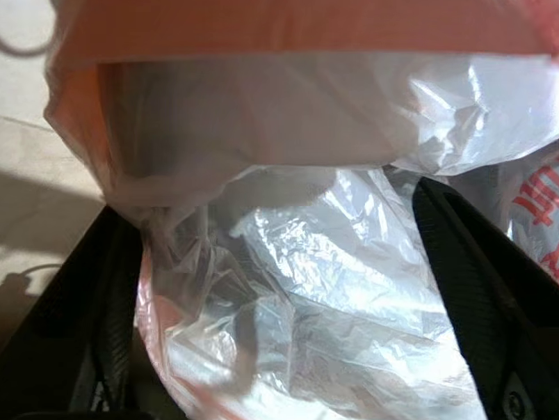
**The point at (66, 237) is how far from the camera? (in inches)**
Roughly 18.2 in from the viewpoint.

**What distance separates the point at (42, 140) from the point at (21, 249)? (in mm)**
Around 136 mm.

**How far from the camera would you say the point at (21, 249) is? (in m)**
Somewhere near 0.453 m.

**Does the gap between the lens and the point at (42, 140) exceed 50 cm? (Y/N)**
N

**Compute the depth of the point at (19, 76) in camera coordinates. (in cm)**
Approximately 34.9 cm.

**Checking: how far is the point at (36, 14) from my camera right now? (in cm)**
The point at (36, 14) sits about 32.8 cm away.

